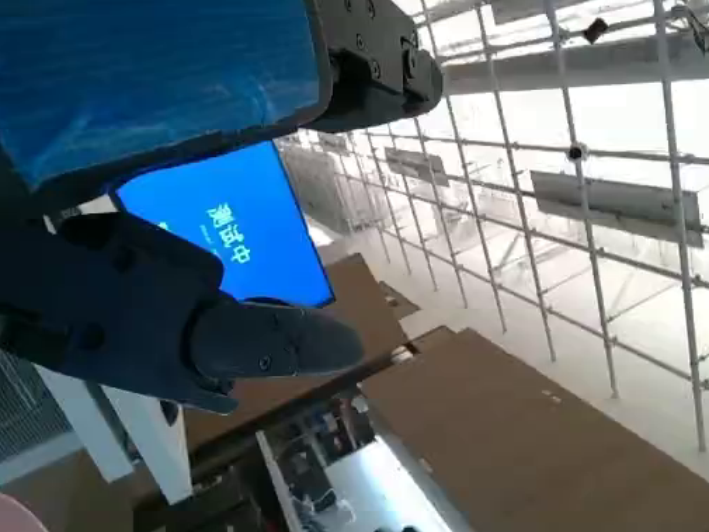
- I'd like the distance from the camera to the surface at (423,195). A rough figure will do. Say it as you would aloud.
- five hundred one centimetres
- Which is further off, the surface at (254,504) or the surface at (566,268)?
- the surface at (566,268)
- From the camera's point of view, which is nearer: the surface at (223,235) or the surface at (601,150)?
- the surface at (223,235)
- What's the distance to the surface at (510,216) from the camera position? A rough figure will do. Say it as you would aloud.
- four hundred thirty-two centimetres
